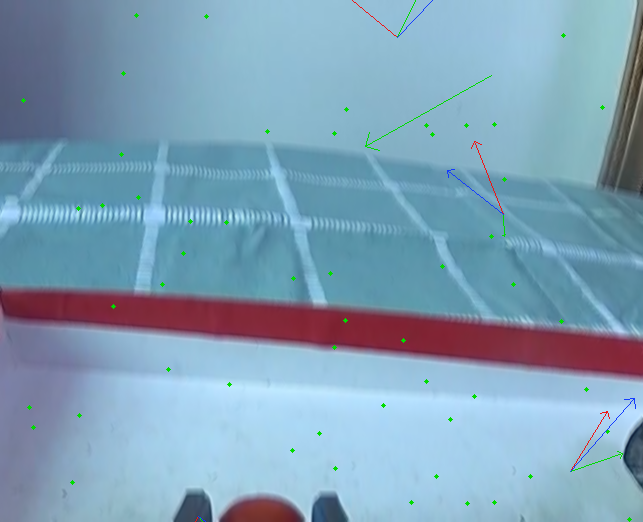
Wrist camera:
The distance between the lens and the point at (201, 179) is forty-six centimetres.
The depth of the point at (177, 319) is twenty-four centimetres.
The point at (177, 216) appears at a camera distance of thirty-nine centimetres.
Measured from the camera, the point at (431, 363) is twenty-six centimetres away.
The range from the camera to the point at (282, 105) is one hundred four centimetres.
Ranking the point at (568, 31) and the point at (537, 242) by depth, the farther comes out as the point at (568, 31).
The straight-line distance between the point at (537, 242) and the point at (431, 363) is twenty-three centimetres.
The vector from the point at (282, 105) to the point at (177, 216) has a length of sixty-nine centimetres.
